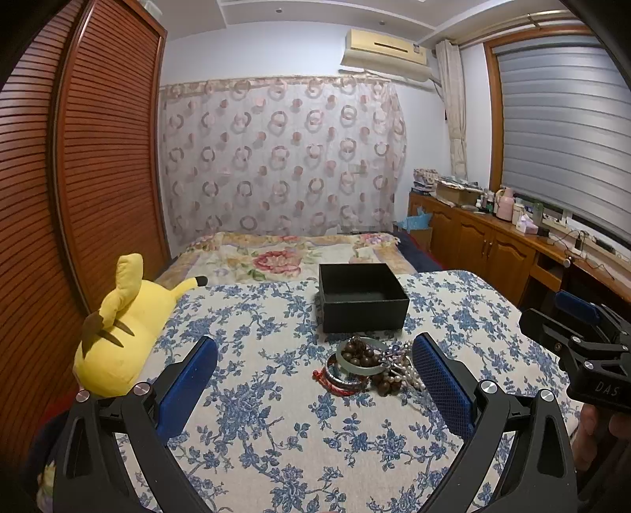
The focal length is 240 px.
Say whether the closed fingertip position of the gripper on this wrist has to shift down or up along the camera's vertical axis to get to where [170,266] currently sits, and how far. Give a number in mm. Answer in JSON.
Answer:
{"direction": "up", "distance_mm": 46}

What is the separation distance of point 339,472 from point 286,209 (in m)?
2.161

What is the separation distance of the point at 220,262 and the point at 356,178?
1.527m

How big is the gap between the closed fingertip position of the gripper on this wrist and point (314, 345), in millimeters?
214

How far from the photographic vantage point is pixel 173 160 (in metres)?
1.785

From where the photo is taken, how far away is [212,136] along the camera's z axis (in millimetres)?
1775

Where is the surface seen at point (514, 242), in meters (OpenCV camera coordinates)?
(1.193, -0.157, 1.092)

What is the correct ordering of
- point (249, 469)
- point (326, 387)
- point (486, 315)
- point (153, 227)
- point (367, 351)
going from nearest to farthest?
point (249, 469)
point (326, 387)
point (367, 351)
point (486, 315)
point (153, 227)

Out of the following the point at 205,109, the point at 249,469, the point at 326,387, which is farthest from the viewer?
the point at 205,109

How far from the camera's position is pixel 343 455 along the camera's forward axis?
0.184m

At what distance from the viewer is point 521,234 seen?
106.0cm

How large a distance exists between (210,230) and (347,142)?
1.511 meters

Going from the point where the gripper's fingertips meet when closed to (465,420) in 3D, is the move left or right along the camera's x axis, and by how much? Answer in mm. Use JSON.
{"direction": "right", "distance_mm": 49}

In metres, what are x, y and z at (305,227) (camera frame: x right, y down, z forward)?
(-0.099, -0.393, 2.276)

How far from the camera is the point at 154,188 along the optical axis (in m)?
1.036

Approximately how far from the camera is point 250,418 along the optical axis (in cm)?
22.1

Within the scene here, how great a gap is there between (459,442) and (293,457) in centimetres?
17.6

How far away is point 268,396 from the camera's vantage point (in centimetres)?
25.0

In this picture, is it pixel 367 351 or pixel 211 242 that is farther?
pixel 211 242

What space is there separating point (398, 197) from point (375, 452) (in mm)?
2432

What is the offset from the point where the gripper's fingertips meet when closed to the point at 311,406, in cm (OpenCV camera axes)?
(-0.4, 11.9, 11.0)

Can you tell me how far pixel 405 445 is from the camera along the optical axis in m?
0.187

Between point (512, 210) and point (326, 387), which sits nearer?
point (326, 387)

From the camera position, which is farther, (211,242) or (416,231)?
(416,231)

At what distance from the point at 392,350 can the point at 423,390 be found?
0.067 metres

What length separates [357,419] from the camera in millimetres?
223

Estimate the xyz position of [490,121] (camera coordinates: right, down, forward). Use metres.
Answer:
(1.510, -1.271, 1.391)
